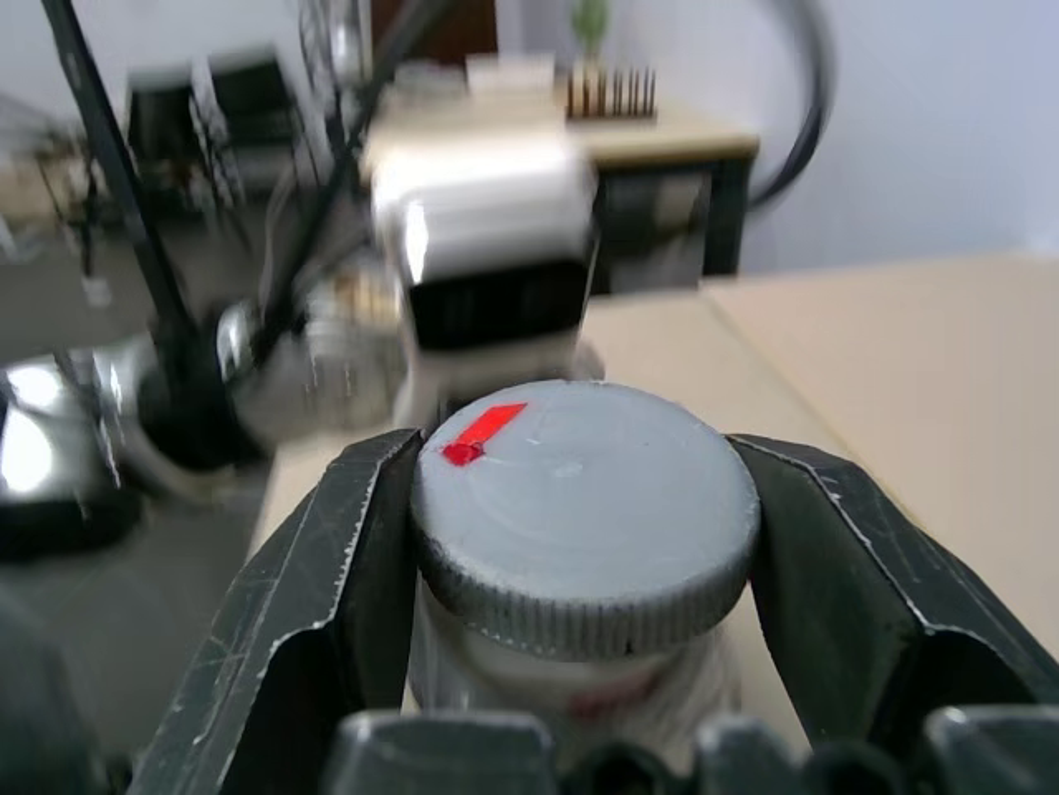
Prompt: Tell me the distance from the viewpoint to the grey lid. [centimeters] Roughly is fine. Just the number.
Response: 8

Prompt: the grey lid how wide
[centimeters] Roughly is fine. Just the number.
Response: 4

